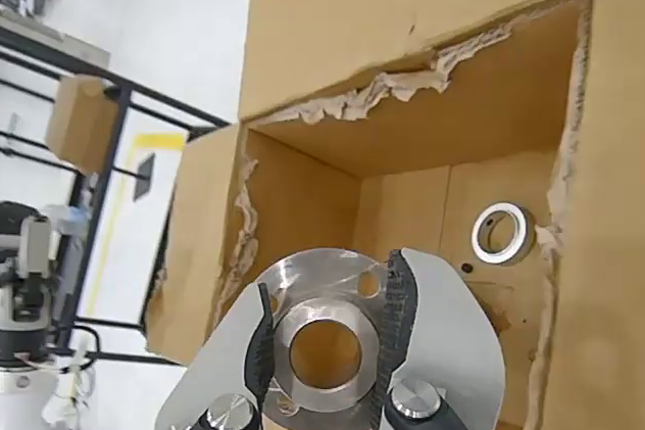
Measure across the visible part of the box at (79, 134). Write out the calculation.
Physical size ≈ 22.6 cm
Opposite edges: (74, 165), (89, 77)
Size in pixels = √((89 − 74)² + (165 − 77)²) = 89 px
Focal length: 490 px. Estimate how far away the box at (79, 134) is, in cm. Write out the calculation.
Depth = focal length × physical size / size in pixels = 490 × 22.6 / 89 = 124.4 cm
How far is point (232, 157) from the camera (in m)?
0.443
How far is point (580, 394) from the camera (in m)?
0.198
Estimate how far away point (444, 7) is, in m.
0.271
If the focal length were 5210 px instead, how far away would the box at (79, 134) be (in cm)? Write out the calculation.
Depth = focal length × physical size / size in pixels = 5210 × 22.6 / 89 = 1323.0 cm
